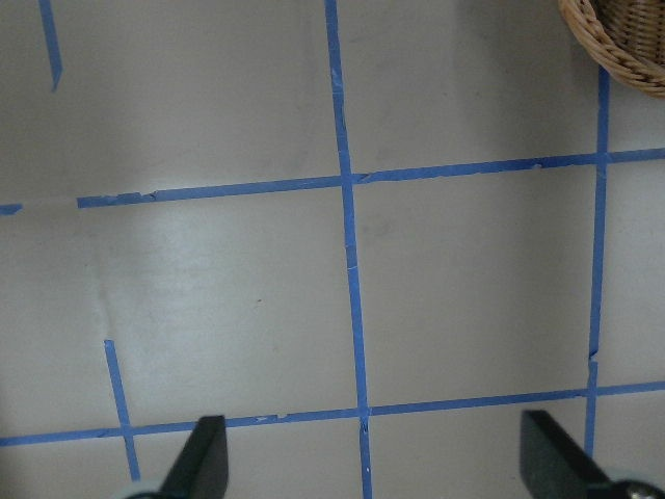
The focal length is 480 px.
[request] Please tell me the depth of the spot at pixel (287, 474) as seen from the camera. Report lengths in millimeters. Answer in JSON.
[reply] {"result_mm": 512}
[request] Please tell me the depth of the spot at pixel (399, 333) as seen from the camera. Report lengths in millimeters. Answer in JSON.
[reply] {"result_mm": 477}
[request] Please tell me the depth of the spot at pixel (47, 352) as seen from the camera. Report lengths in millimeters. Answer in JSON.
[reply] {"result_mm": 477}
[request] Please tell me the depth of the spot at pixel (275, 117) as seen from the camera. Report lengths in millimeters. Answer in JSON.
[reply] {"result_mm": 429}
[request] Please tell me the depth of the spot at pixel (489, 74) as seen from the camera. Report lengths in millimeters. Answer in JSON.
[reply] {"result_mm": 423}
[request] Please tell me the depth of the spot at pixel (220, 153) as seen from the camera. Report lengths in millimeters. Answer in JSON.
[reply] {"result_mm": 435}
